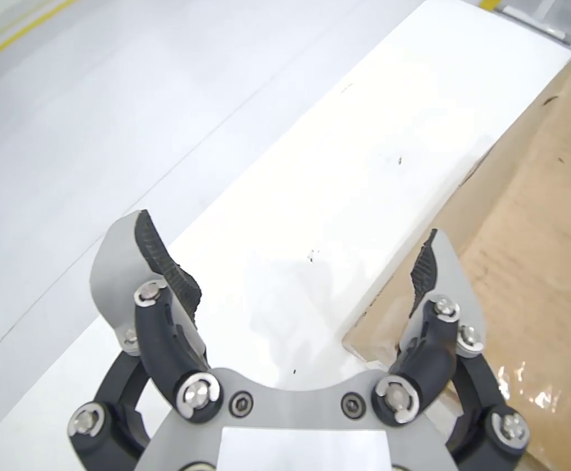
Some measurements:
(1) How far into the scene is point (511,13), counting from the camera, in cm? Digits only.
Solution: 142
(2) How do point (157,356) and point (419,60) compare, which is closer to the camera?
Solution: point (157,356)
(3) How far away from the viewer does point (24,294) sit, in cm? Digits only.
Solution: 95
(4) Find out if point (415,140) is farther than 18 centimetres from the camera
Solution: yes
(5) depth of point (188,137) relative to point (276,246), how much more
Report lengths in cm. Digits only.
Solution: 88
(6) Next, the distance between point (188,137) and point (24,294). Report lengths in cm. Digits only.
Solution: 87
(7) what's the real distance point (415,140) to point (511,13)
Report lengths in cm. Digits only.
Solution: 209
